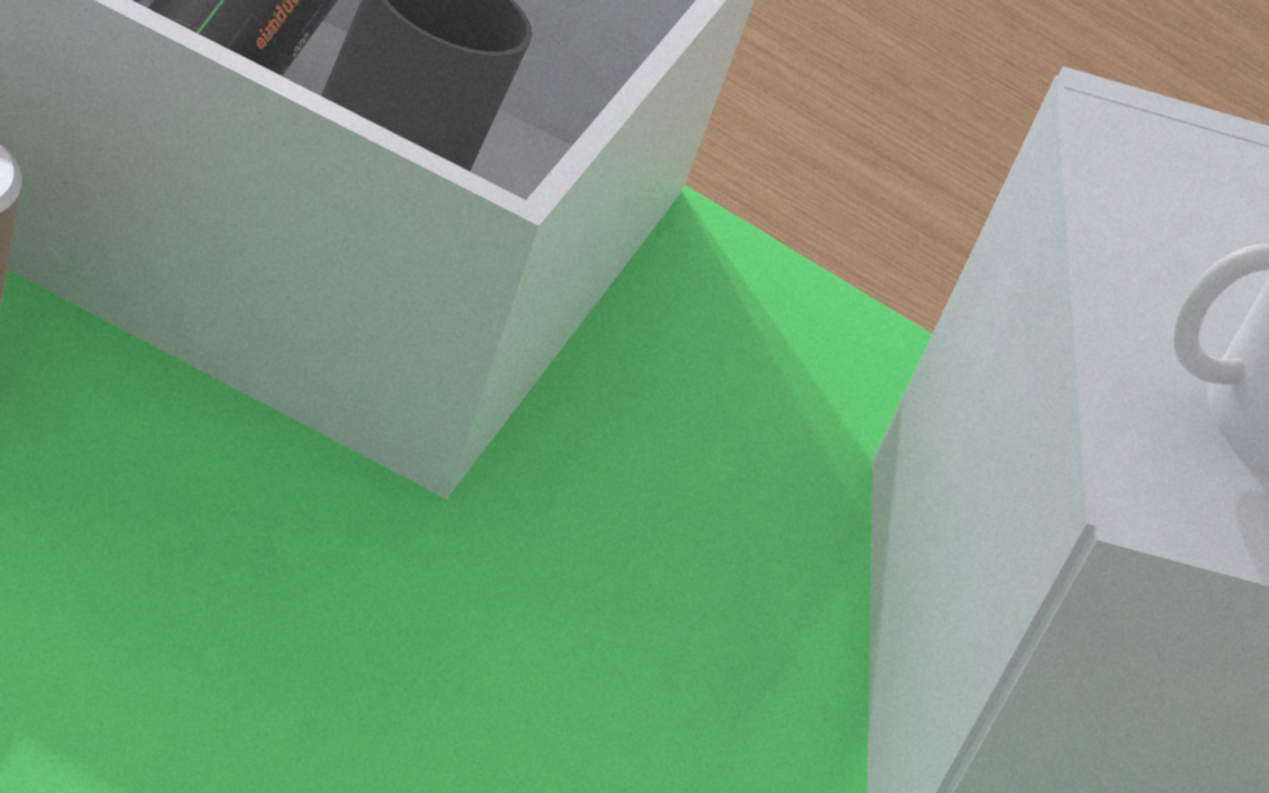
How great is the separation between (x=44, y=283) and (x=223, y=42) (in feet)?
0.486

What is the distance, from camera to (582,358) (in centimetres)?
139.3

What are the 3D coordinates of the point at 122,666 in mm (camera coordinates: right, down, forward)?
(-216, 114, 1165)

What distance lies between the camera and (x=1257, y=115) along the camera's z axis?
3337mm

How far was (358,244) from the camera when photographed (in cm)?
122.8

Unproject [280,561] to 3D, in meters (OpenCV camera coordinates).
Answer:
(-0.158, 0.074, 1.234)

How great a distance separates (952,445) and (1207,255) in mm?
150

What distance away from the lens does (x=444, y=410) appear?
1.262m

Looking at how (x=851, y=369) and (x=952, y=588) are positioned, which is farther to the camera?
(x=851, y=369)

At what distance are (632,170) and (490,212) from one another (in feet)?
0.530

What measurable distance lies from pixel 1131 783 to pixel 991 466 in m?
0.151

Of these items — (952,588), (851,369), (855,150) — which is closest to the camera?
(952,588)

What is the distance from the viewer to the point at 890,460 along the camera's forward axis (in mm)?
1359

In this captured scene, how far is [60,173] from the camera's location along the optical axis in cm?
127.4

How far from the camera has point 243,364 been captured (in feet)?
4.251

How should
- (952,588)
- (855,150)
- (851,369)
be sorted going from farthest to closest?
(855,150), (851,369), (952,588)

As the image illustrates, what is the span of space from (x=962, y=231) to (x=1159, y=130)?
5.782ft

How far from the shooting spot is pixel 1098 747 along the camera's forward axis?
108.7cm

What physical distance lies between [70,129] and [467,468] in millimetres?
241

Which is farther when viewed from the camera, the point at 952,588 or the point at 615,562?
the point at 615,562

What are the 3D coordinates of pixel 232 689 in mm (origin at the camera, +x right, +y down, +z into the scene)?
(-171, 124, 1173)

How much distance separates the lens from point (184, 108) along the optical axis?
1224 mm
